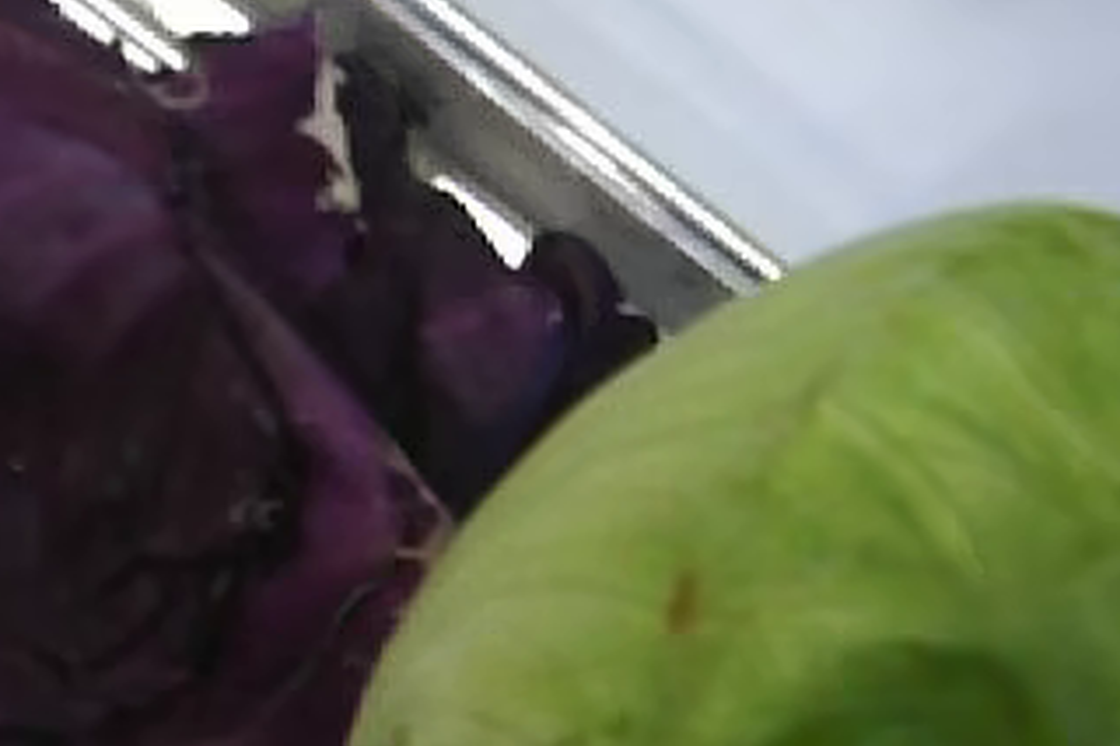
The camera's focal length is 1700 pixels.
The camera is 217 millimeters above the work surface.
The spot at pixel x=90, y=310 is 45 millimeters above the work surface.
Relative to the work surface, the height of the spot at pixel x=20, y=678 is 40 millimeters.
